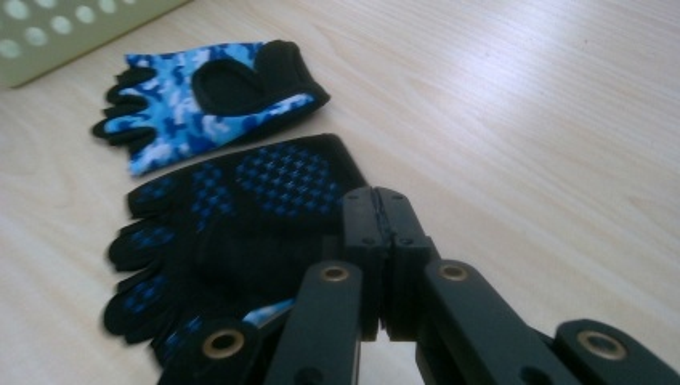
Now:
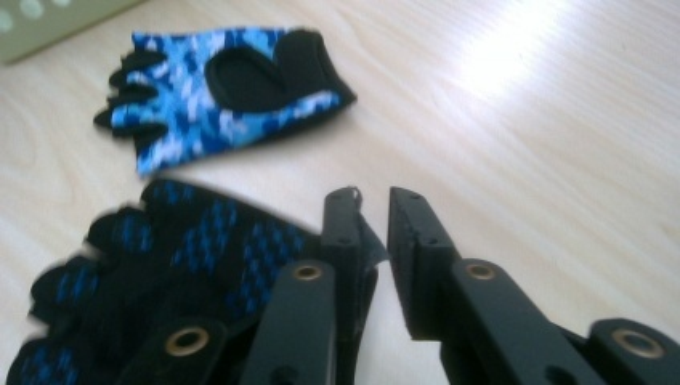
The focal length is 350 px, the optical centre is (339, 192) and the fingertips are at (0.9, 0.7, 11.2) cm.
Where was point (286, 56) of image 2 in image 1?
[265, 65]
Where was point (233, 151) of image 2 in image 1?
[216, 148]
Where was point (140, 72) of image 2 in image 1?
[132, 88]
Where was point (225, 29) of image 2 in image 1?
[209, 46]
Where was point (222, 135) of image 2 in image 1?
[206, 135]
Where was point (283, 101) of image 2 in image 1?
[261, 104]
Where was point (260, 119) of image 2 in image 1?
[240, 120]
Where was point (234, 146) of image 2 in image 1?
[217, 144]
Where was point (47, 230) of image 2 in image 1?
[48, 228]
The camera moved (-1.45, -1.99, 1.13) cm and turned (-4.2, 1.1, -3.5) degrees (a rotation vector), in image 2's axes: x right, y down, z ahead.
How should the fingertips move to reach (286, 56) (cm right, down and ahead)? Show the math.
In image 1: (265, 65)
Lens distortion: small
Without the rotation = (265, 65) rotated by (4.2, -1.1, 3.5) degrees = (265, 30)
Parallax in y = 30 - 56 = -26 px
Pixels from centre = 30 - 192 = -162 px
Depth = (focal length * move down - pixels from centre * move ahead) / parallax = (350 * (-1.99) - (-162) * 1.13) / (-26) = (-696.5 - (-183.06)) / (-26) = -513.44 / (-26) = 19.7 cm
Right of the camera = (x - centre x) * depth / focal length = (286 - 339) * 19.7 / 350 = -3.0 cm
Down from the camera = (y - centre y) * depth / focal length = (56 - 192) * 19.7 / 350 = -7.7 cm
Offset = (right, down, depth) - fingertips = (-3.0, -7.7, 19.7) - (0.9, 0.7, 11.2) = (-3.9, -8.4, 8.5) cm
If I closed now, would that point be between the fingertips? no
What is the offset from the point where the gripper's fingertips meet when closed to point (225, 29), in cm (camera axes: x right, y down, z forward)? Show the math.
In image 1: (209, 46)
Lens distortion: small
Without the rotation = (209, 46) rotated by (4.2, -1.1, 3.5) degrees = (207, 5)
Parallax in y = 5 - 29 = -24 px
Pixels from centre = 5 - 192 = -187 px
Depth = (focal length * move down - pixels from centre * move ahead) / parallax = (350 * (-1.99) - (-187) * 1.13) / (-24) = (-696.5 - (-211.31)) / (-24) = -485.19 / (-24) = 20.2 cm
Right of the camera = (x - centre x) * depth / focal length = (225 - 339) * 20.2 / 350 = -6.6 cm
Down from the camera = (y - centre y) * depth / focal length = (29 - 192) * 20.2 / 350 = -9.4 cm
Offset = (right, down, depth) - fingertips = (-6.6, -9.4, 20.2) - (0.9, 0.7, 11.2) = (-7.5, -10.1, 9.0) cm
If I closed now, would that point be between the fingertips? no
